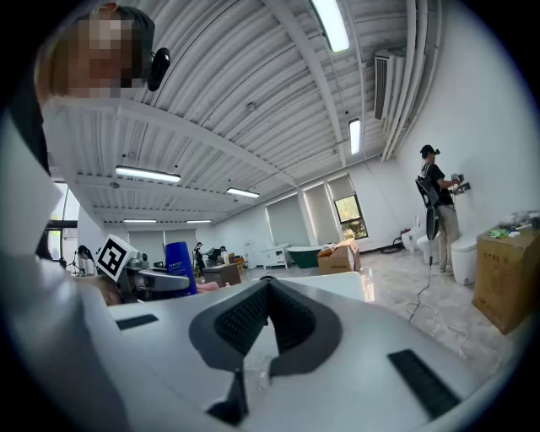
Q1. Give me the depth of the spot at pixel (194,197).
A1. 3.34 metres

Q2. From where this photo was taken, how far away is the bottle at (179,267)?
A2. 0.22 metres

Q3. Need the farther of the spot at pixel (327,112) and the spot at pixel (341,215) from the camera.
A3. the spot at pixel (341,215)

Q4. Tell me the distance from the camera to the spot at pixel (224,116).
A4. 1.54 metres

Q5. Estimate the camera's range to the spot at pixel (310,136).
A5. 2.36 metres

